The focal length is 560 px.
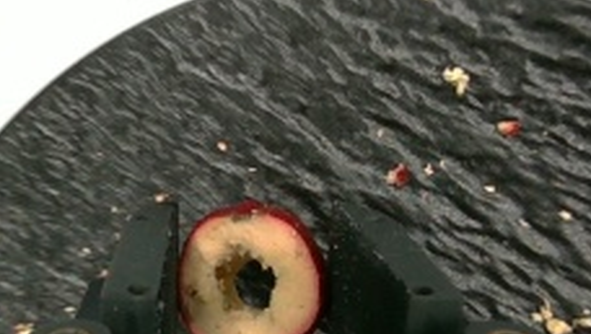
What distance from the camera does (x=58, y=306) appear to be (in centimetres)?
12.5

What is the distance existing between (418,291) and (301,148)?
0.056 meters

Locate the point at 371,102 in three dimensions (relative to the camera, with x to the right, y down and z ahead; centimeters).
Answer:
(1.5, -1.3, 12.3)

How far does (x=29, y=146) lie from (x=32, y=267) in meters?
0.029

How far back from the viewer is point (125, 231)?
0.089m

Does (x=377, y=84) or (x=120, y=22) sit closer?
(x=377, y=84)

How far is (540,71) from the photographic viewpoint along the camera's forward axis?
11.8cm

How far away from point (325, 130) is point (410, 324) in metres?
0.059

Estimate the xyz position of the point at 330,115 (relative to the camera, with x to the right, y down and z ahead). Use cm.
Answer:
(0.7, -1.1, 12.4)

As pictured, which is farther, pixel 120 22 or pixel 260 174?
pixel 120 22

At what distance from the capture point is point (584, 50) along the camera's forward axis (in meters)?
0.116

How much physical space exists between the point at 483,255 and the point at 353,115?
0.038 meters

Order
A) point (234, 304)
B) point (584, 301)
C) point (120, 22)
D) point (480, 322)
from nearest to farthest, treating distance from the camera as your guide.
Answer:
point (480, 322)
point (234, 304)
point (584, 301)
point (120, 22)

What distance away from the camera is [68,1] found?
0.512 ft

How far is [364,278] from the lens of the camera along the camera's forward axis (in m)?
0.088

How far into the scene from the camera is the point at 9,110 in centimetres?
15.2

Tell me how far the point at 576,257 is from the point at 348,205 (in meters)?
0.043

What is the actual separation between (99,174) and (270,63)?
47mm

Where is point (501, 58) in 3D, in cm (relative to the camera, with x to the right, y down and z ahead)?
(3.9, -2.1, 11.9)

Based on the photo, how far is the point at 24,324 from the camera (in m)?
0.124

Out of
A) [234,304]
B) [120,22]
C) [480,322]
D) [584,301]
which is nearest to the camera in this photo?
[480,322]

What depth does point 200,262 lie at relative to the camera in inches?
3.73

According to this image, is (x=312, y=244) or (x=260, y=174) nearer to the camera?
(x=312, y=244)
